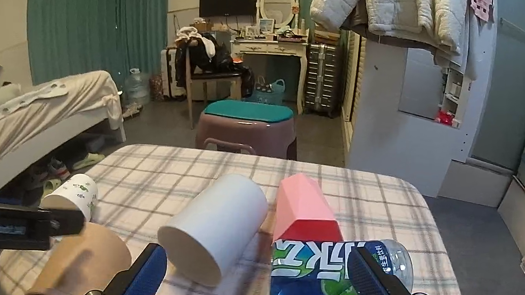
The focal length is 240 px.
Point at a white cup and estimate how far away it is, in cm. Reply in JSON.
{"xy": [206, 237], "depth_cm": 18.0}
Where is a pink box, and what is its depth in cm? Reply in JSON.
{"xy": [305, 216], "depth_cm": 20.6}
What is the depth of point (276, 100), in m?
1.960
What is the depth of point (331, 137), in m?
1.871
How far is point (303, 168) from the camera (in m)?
0.393
